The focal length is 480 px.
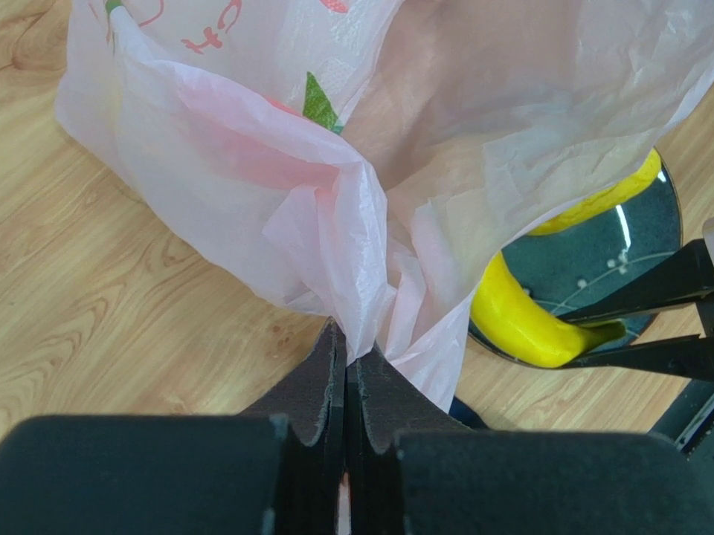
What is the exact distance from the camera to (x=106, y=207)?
34.8cm

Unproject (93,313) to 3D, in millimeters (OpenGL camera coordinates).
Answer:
(-191, -34, -344)

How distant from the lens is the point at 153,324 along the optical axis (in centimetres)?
34.9

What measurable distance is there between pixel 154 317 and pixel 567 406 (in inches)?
12.94

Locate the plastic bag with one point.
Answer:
(236, 178)

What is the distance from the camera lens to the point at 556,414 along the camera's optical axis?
388mm

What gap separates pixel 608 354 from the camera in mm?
276

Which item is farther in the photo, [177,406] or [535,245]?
[535,245]

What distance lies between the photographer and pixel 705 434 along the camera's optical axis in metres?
0.403

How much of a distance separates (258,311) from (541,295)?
220 millimetres

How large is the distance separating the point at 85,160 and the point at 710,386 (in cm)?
53.9

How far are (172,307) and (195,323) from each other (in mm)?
21

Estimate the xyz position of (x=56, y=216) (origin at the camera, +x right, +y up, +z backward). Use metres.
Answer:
(-0.217, 0.037, -0.343)

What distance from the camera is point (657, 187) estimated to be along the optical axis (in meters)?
0.385

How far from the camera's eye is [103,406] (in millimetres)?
341

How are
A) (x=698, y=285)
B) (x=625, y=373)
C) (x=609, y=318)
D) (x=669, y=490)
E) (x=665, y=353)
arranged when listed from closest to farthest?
(x=669, y=490) < (x=698, y=285) < (x=665, y=353) < (x=609, y=318) < (x=625, y=373)

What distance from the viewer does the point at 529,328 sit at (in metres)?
0.288

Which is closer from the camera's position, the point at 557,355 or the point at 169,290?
the point at 557,355
